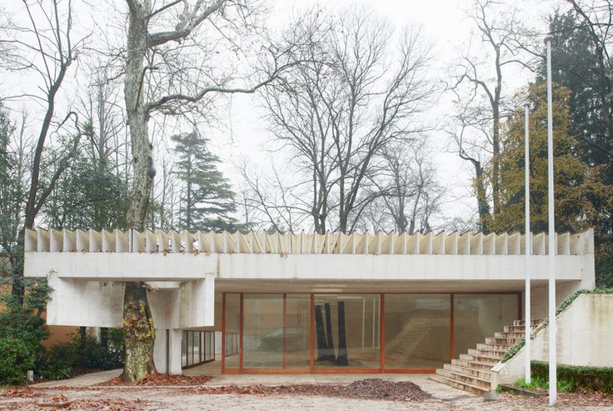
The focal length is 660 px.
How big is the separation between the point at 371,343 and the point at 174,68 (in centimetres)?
959

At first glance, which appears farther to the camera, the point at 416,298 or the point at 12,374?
the point at 416,298

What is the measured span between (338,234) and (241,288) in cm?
367

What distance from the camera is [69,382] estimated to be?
1709 centimetres

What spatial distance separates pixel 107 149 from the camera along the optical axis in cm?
2822

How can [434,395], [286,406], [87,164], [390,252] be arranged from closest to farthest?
[286,406]
[434,395]
[390,252]
[87,164]

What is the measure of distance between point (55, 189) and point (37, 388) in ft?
30.4

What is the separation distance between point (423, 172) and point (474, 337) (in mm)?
17254

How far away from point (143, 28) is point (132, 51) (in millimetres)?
742

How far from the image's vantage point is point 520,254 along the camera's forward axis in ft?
54.2

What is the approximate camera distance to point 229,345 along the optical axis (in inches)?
760

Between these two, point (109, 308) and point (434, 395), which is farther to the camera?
point (109, 308)

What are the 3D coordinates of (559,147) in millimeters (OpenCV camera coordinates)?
(8523, -1966, 22188)

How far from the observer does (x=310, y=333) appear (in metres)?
19.3

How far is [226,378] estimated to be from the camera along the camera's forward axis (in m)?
17.6

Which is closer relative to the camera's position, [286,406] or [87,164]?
[286,406]

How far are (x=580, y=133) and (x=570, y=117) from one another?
0.94 metres

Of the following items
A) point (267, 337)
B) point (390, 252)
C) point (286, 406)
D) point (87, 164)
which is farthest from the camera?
point (87, 164)

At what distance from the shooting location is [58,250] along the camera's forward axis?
641 inches

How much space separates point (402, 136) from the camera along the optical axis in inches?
1139

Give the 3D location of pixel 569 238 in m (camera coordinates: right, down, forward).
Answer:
(6.71, 0.83, 16.80)

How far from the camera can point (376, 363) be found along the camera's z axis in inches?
766

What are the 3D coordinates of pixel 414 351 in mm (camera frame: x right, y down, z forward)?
(3196, 4319, 19500)
